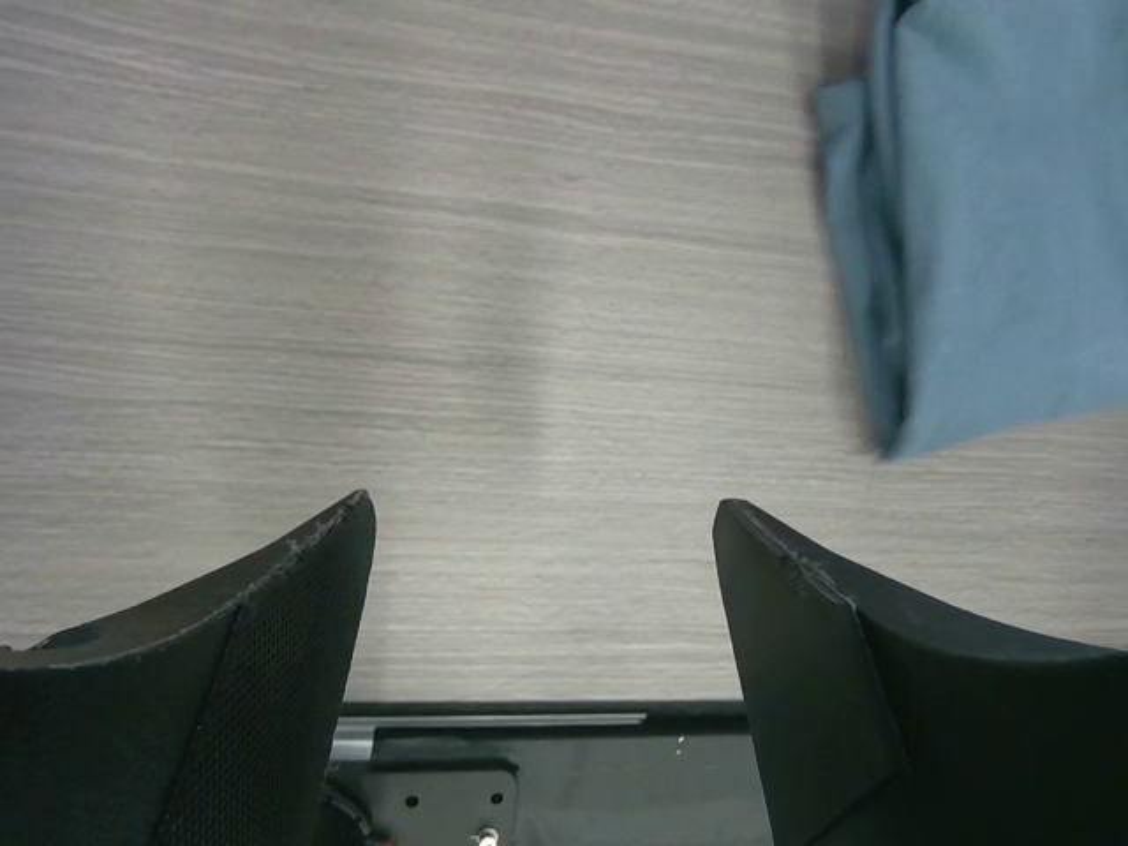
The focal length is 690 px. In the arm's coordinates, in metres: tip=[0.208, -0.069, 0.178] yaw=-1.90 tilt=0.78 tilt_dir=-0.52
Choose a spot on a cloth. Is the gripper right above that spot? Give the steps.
Cloth: at (977, 148)
Spot straight below the gripper: (485, 427)
Gap right in the image ≈ 0.222 m
Gap up in the image ≈ 0.126 m
Image right, in the arm's axes = (cos(yaw), sin(yaw)) = (cos(-1.90), sin(-1.90)) = (-0.323, -0.946)
Image up, in the arm's axes = (-sin(yaw), cos(yaw)) = (0.946, -0.323)
Move = gap right · image right + gap up · image up = 0.222 · (-0.323, -0.946) + 0.126 · (0.946, -0.323) = (0.047, -0.251) m
New position = tip + move = (0.208, -0.069) + (0.047, -0.251) = (0.255, -0.320) m
Distance to move = √(0.047² + (-0.251)²) = 0.255 m
Lined up (within 0.02 m)? 0.255 ≥ 0.02, so no
